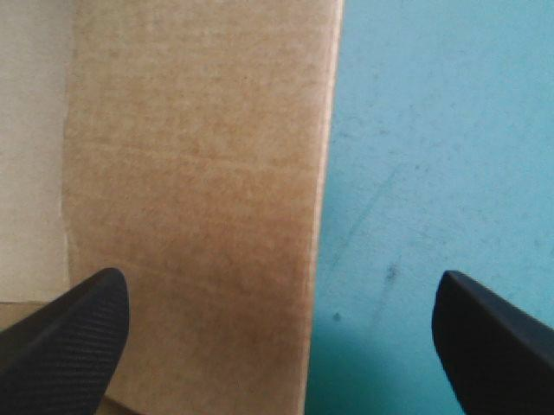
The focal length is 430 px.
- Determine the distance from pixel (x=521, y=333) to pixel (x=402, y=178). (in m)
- Straight line: 0.150 m.
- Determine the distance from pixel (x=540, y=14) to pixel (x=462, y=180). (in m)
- Straight line: 0.096 m.
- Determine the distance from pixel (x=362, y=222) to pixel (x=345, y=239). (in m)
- Straight line: 0.013 m.
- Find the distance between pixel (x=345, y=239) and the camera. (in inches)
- It's roughly 9.1 in from the lens.
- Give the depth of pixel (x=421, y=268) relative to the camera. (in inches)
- Around 9.3 in.
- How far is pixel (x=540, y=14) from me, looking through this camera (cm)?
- Close to 22.8 cm.
